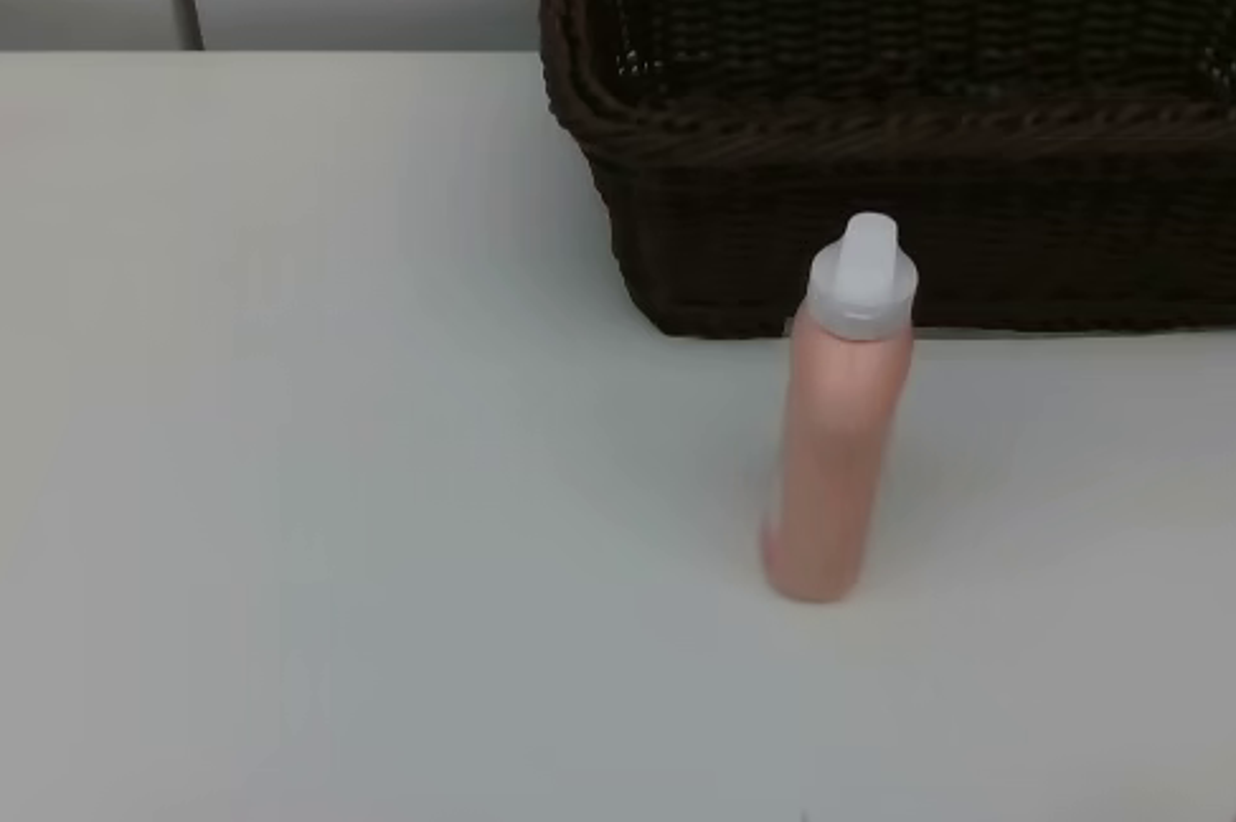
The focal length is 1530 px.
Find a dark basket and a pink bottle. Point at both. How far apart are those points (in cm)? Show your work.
Dark basket: pixel (937, 140), depth ≈ 45.9 cm
Pink bottle: pixel (841, 419), depth ≈ 40.8 cm
Gap in the image plane ≈ 9.5 cm
Depth gap = 45.9 − 40.8 = 5.1 cm
Distance = √(gap in the image plane² + depth gap²) = √(9.5² + 5.1²) = 10.8 cm
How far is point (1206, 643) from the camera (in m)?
0.456
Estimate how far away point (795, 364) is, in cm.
41.4
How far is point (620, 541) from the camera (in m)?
0.483
